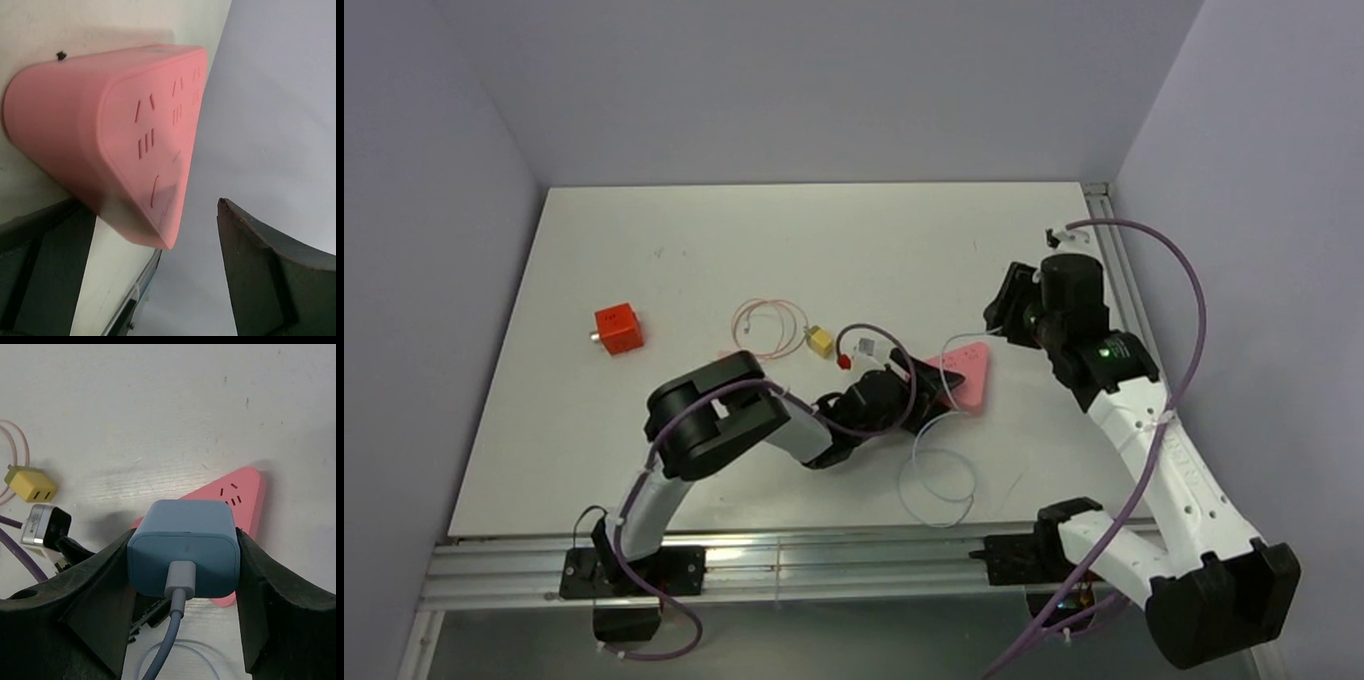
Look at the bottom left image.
Q: the yellow plug at 30,484 how wide
A: That'd be about 1.7 inches.
Q: How long is the yellow plug at 30,484, as best you can tell?
A: Roughly 2.4 inches at its longest.
Q: Quick check: how far is the strip at 243,495 from the yellow plug at 30,484?
A: 10.0 inches or so.
Q: Along the viewing direction, how far away is the strip at 243,495?
A: It's about 11.9 inches away.
